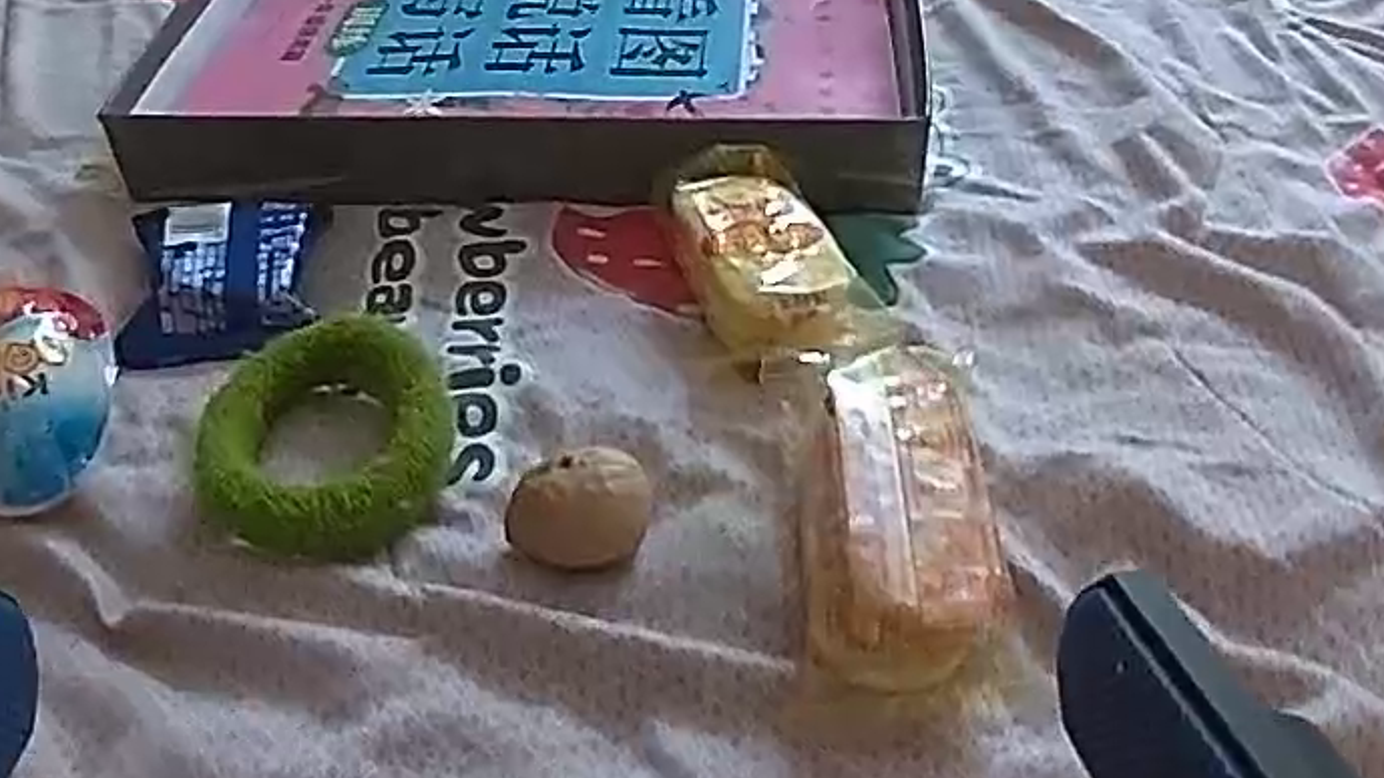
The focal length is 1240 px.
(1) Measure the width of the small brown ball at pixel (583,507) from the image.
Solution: about 3.4 centimetres
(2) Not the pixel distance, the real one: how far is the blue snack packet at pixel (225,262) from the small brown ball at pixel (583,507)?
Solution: about 16.6 centimetres
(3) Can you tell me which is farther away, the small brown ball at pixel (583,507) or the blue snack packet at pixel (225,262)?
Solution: the blue snack packet
